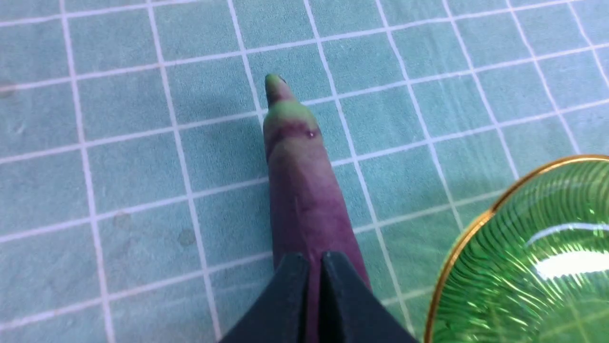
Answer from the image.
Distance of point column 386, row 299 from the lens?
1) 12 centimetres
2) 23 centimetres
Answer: 2)
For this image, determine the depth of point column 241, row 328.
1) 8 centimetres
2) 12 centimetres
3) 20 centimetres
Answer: 1)
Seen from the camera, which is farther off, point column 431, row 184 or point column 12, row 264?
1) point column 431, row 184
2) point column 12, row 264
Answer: 1)
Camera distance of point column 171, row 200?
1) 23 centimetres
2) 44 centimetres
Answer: 1)
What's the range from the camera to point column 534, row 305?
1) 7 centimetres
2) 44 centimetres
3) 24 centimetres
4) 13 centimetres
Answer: 3)
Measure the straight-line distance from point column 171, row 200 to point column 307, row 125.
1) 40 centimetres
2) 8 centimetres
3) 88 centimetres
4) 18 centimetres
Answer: 2)
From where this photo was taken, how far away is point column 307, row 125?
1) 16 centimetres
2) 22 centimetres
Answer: 2)
